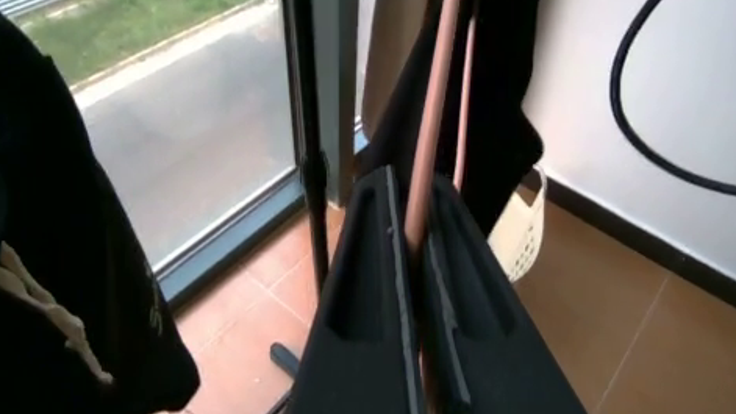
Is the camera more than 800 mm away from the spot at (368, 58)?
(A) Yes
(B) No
A

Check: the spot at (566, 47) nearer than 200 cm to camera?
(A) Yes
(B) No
A

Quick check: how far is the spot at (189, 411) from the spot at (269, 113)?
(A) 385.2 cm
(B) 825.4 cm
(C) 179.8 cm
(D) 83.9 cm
D

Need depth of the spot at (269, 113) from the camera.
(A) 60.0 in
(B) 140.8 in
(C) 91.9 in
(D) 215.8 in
A

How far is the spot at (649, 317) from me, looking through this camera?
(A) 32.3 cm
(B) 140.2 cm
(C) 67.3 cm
B

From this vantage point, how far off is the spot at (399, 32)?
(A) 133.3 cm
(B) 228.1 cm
A

